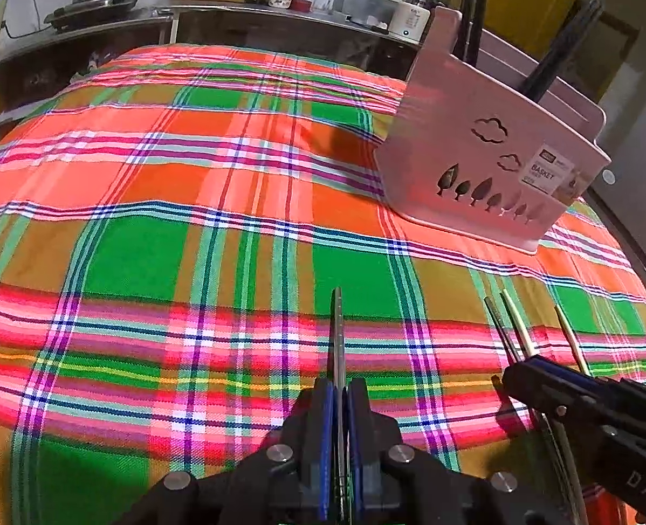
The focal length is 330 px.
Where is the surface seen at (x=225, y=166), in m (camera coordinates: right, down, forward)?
(-0.060, -0.060, 0.193)

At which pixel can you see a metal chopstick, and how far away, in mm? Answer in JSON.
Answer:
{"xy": [337, 324], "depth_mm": 142}

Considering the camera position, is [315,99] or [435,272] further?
[315,99]

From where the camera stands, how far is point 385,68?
1485 mm

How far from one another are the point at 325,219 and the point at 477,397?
124 millimetres

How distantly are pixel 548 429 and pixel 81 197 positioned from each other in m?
0.286

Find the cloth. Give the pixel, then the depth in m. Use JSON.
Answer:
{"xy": [130, 260], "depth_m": 0.134}

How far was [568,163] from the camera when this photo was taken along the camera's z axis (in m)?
0.174

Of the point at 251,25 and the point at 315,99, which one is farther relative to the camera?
the point at 251,25

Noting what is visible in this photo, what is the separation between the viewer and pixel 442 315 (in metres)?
0.164

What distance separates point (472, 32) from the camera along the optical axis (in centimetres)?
14.1

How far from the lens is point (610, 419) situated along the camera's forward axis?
8.2 cm

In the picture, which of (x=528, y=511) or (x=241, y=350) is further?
(x=241, y=350)

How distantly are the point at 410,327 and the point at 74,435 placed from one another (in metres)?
0.152

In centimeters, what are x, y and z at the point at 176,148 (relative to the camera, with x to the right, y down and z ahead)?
(-9.6, -7.7, 19.5)

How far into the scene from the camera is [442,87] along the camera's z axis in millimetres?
164

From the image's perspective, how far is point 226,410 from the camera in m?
0.106

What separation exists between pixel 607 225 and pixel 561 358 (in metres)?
1.144

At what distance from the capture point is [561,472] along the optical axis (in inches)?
4.38
